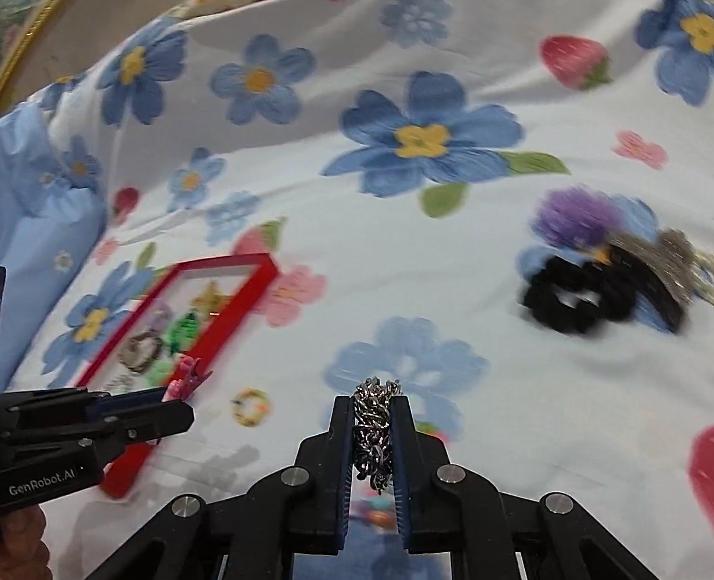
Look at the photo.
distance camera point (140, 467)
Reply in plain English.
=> In camera coordinates, point (140, 467) has a depth of 9.2 inches.
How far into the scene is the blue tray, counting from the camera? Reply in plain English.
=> I can't spot any blue tray.
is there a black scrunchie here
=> Yep.
